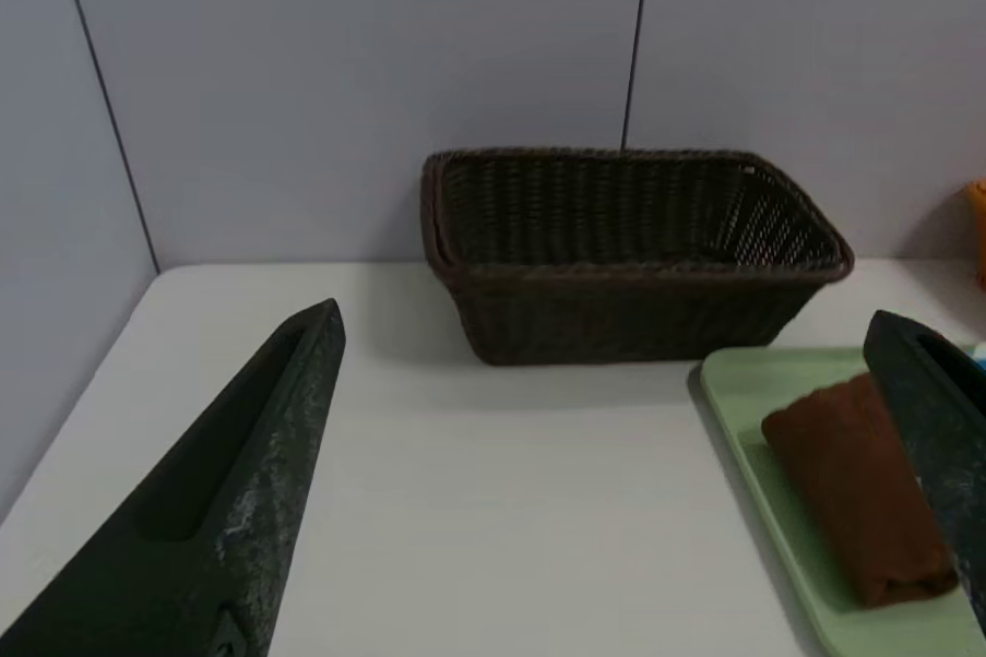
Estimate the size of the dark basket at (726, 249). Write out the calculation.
Physical size: about 28.9 cm
Edge pixels: (427, 256), (852, 256)
Size in pixels = 852 - 427 = 425 px
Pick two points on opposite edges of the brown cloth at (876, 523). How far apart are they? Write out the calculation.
Physical size: about 12.4 cm
Edge pixels: (811, 393), (914, 599)
Size in pixels = sqrt((914 - 811)^2 + (599 - 393)^2) = 230 px
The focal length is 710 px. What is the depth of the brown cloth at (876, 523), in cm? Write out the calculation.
Depth = focal length * physical size / size in pixels = 710 * 12.4 / 230 = 38.3 cm
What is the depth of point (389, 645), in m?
0.341
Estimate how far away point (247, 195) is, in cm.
58.4
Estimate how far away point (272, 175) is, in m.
0.577
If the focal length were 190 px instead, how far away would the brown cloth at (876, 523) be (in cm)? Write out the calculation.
Depth = focal length * physical size / size in pixels = 190 * 12.4 / 230 = 10.2 cm
